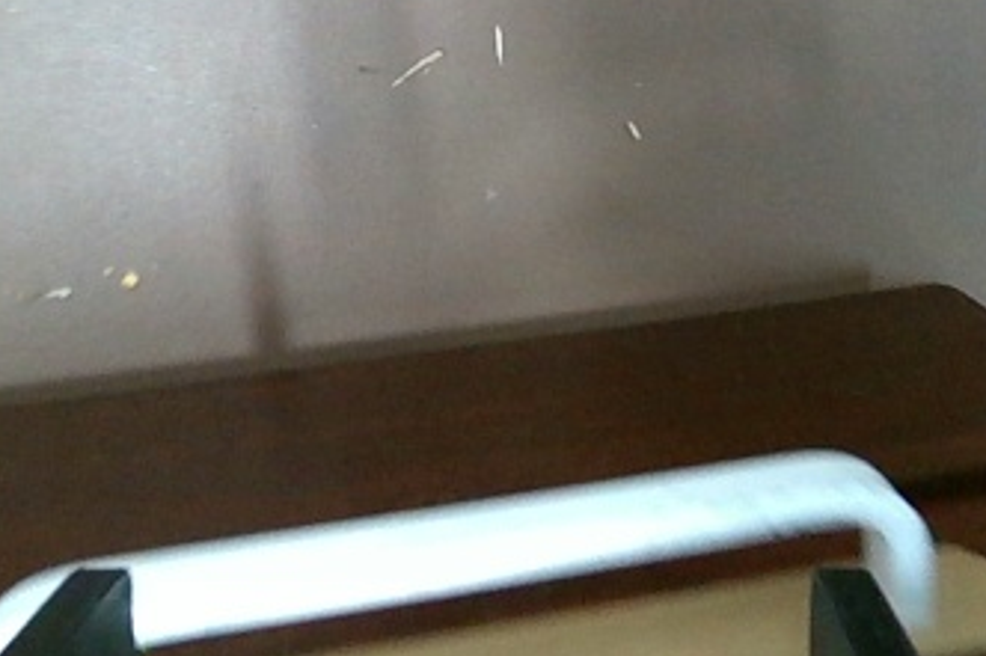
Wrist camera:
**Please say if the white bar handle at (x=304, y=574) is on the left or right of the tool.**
left

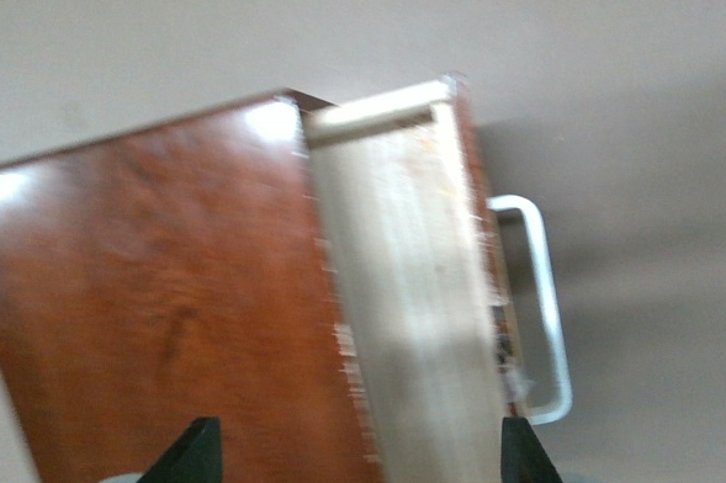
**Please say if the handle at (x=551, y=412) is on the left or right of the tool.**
right

